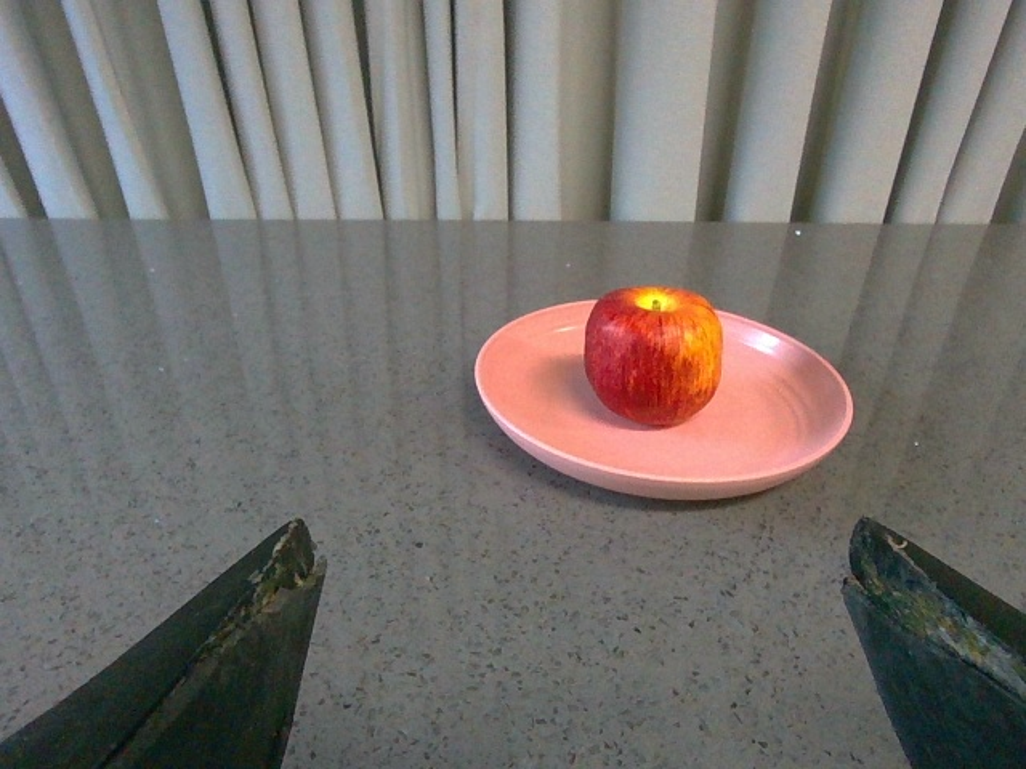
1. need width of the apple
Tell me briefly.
Best guess: 2.6 inches.
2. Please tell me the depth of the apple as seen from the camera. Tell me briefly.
About 11.6 inches from the camera.
